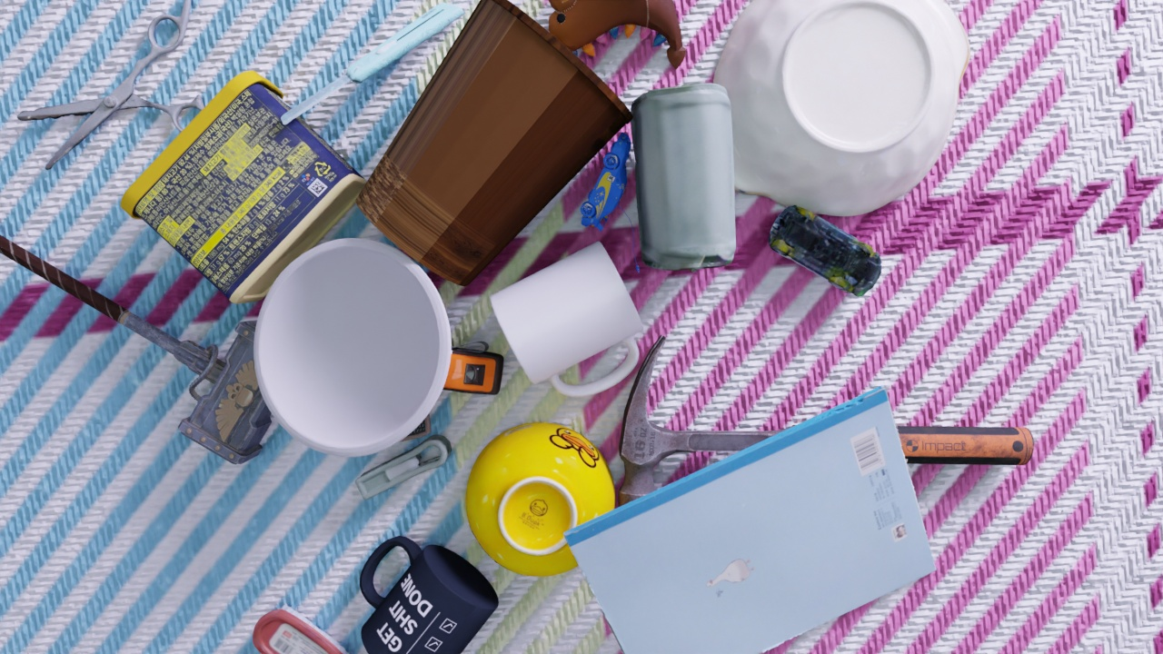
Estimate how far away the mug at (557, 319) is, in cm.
62.5
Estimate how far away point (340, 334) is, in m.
0.565
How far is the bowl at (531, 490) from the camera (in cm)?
62.7
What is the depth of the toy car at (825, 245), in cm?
63.8
